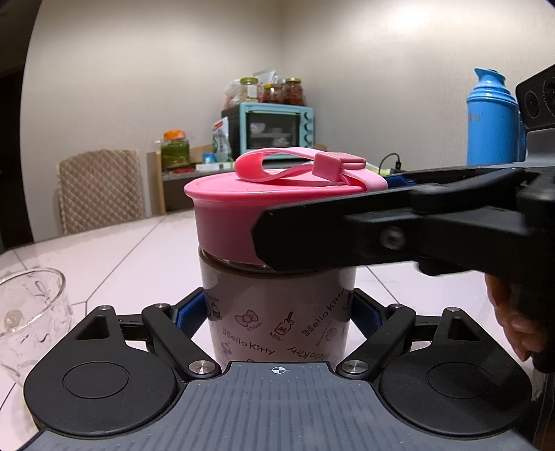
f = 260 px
Tell me which of the quilted chair @ (101,187) and the Hello Kitty bottle @ (278,312) is more distant from the lens.
=> I think the quilted chair.
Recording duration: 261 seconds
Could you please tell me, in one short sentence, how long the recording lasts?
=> The recording lasts 261 seconds.
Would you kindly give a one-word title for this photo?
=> Gripping
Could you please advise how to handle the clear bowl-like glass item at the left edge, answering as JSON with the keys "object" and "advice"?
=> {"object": "clear glass item", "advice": "Hold it gently and avoid knocking it, as it may be fragile."}
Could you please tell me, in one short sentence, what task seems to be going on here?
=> A gripper seems to be handling the lid of a bottle on a table.
